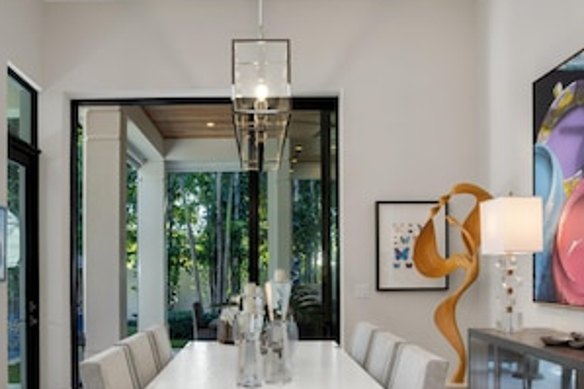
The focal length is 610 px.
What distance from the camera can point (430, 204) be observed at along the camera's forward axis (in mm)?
5113

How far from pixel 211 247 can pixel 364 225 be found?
190cm

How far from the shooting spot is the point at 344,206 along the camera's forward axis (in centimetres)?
511

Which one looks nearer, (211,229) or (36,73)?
(36,73)

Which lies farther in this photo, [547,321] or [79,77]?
[79,77]

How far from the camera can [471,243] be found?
4.51m

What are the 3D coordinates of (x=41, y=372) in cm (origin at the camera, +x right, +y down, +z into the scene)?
(-206, 146, 478)

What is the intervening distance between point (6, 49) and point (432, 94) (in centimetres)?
328

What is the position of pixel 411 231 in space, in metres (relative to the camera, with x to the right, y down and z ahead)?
(0.98, 0.33, 5.07)

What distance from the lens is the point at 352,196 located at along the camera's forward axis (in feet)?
16.8

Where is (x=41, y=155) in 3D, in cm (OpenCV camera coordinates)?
(-208, -31, 507)

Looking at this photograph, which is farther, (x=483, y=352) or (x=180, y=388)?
(x=483, y=352)

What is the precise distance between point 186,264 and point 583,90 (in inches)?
172

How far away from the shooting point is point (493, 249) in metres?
3.68

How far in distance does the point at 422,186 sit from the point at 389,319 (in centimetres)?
114

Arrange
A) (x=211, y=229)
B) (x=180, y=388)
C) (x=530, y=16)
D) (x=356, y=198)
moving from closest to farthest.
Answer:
(x=180, y=388) → (x=530, y=16) → (x=356, y=198) → (x=211, y=229)

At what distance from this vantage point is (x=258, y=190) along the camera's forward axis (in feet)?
18.5

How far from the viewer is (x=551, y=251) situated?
365 cm

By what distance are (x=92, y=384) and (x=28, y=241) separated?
10.9 ft

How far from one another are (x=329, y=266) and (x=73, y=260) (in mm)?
2218

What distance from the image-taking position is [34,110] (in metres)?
5.13

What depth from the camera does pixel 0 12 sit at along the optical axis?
14.1 feet

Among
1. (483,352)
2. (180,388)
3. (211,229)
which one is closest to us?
(180,388)
